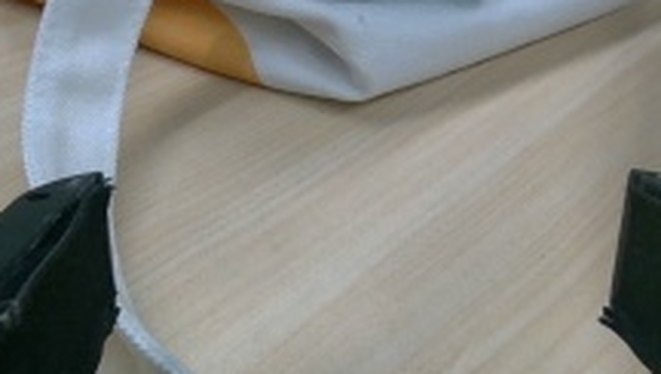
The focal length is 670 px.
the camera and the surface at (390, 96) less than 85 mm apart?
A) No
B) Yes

A)

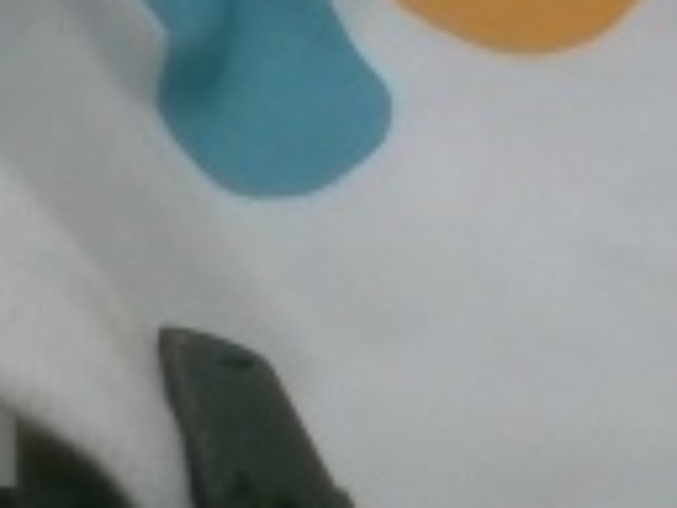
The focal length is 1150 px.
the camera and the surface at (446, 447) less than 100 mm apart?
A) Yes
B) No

B)

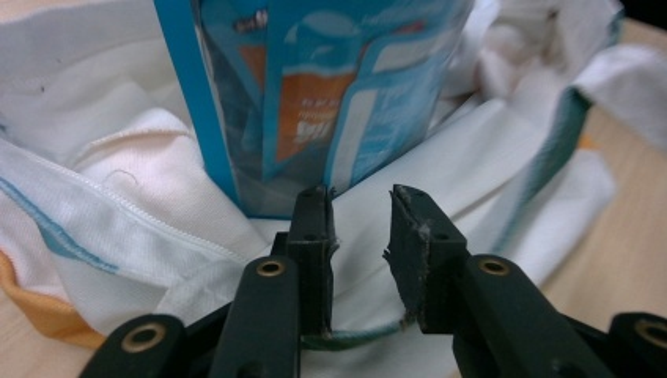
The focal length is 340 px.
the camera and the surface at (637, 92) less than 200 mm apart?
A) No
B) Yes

B)

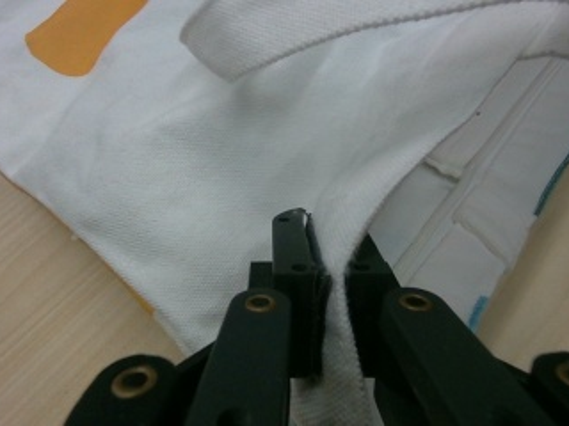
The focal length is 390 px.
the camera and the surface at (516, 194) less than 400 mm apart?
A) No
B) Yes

B)

